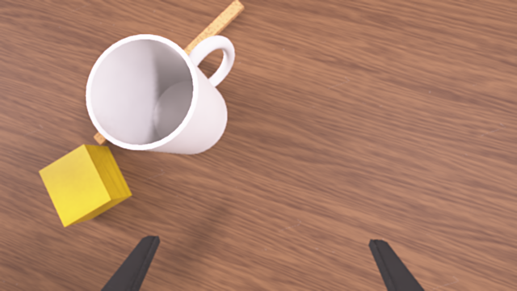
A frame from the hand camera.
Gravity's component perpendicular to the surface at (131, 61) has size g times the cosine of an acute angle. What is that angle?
90°
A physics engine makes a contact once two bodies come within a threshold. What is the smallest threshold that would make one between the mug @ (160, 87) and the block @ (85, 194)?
6 cm
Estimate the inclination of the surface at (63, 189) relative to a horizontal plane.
0°
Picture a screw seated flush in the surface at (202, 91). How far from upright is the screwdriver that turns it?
90°
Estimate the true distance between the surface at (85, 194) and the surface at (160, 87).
13 cm
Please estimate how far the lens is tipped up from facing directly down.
6°
